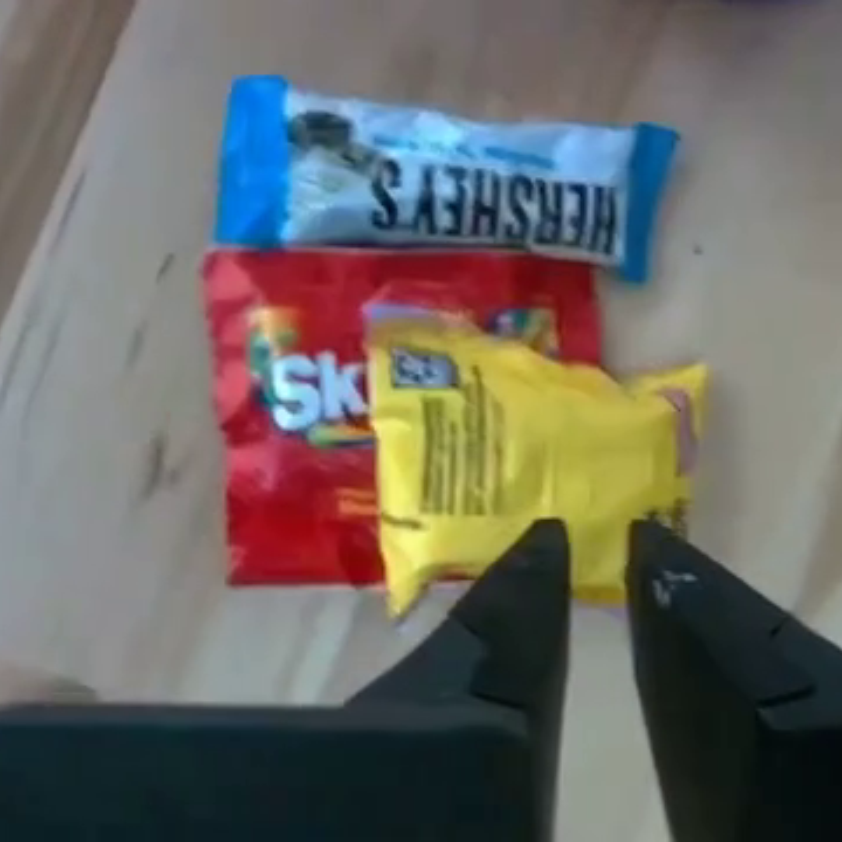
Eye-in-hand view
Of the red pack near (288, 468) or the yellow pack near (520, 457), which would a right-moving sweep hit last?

the yellow pack

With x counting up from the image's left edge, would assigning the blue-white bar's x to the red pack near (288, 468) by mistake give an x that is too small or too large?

too large

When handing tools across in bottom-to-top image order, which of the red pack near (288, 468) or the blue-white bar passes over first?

the red pack

